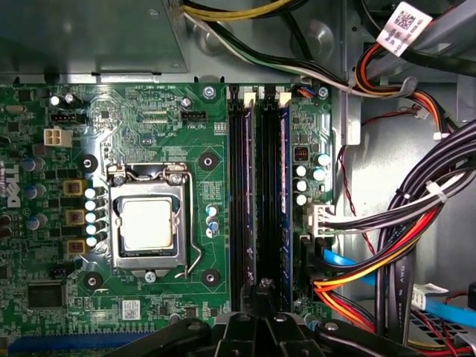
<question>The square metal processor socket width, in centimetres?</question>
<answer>The square metal processor socket is approximately 3.1 cm in width.</answer>
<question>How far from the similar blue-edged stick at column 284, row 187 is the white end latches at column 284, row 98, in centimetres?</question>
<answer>The straight-line distance between the white end latches and the similar blue-edged stick is 5.1 cm.</answer>
